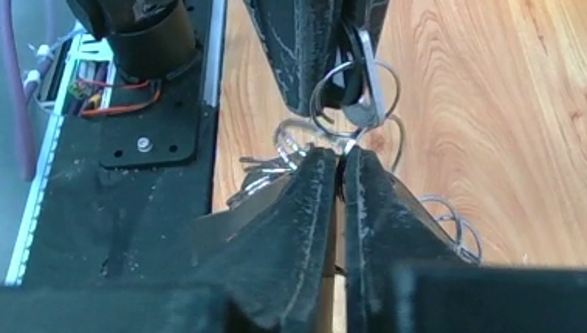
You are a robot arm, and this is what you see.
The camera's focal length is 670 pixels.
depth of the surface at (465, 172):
446mm.
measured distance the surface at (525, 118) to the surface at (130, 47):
286mm.
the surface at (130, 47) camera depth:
479mm.
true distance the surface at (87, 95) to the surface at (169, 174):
110mm.
